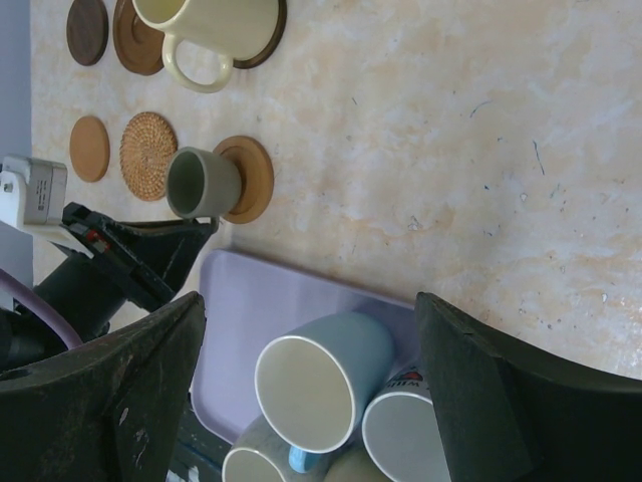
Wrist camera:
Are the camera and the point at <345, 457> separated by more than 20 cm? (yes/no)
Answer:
Yes
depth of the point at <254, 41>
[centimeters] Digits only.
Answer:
35.7
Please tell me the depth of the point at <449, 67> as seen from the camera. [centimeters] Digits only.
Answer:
29.3
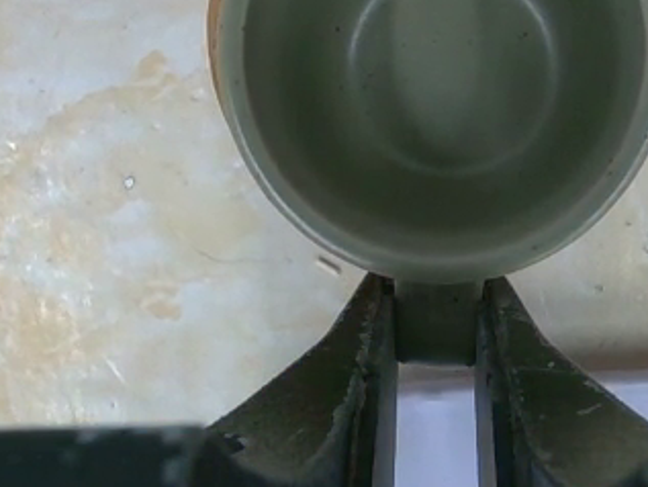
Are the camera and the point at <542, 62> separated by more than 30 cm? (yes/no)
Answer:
No
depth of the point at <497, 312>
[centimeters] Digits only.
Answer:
12.2
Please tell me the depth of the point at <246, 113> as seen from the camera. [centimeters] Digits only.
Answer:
11.8
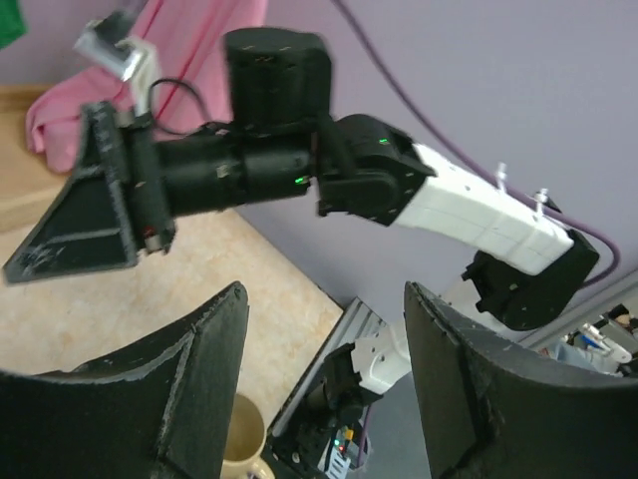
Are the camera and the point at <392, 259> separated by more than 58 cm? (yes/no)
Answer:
Yes
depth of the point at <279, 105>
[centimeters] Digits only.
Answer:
24.7
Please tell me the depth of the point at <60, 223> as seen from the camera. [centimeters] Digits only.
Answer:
23.7
